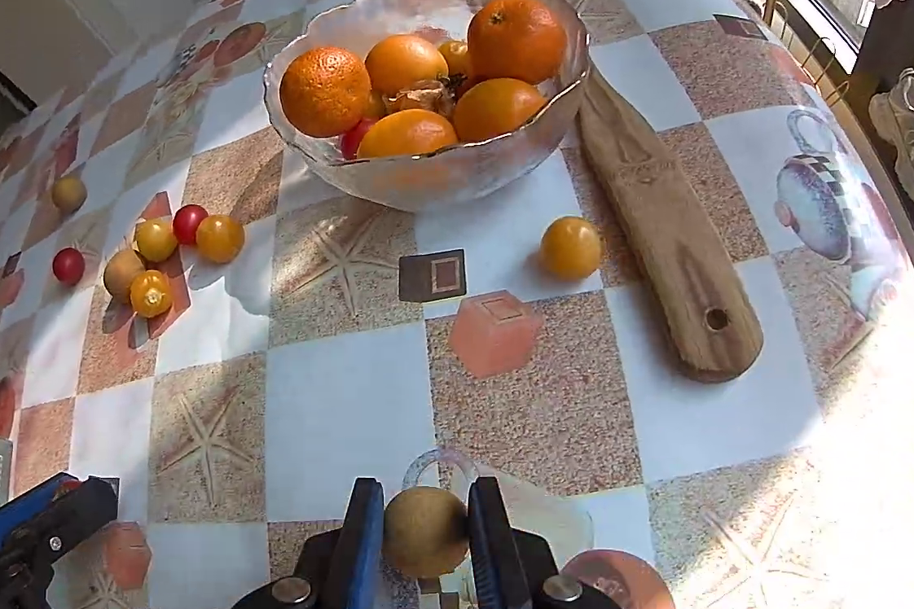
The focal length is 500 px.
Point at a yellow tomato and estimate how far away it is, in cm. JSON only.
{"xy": [571, 247], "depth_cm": 15.3}
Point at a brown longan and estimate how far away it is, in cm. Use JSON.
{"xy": [424, 530], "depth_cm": 12.0}
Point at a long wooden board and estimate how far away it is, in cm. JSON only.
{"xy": [664, 243], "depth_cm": 15.0}
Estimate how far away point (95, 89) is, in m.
0.35
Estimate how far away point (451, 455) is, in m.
0.16
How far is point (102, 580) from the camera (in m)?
0.18
